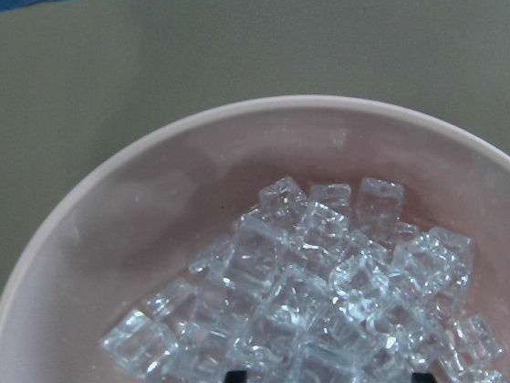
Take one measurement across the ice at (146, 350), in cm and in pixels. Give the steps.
Physical size: about 2.6 cm
Edges: (120, 323), (162, 366)
Size in the image = sqrt((162 - 120)^2 + (366 - 323)^2) = 60 px
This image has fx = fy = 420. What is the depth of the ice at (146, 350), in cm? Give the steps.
Distance from the camera = focal length * physical size / size in the image = 420 * 2.6 / 60 = 18.2 cm
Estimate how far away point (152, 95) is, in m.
0.222
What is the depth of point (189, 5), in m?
0.219
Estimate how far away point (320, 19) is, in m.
0.217
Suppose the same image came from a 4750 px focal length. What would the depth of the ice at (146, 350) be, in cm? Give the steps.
Distance from the camera = focal length * physical size / size in the image = 4750 * 2.6 / 60 = 205.8 cm
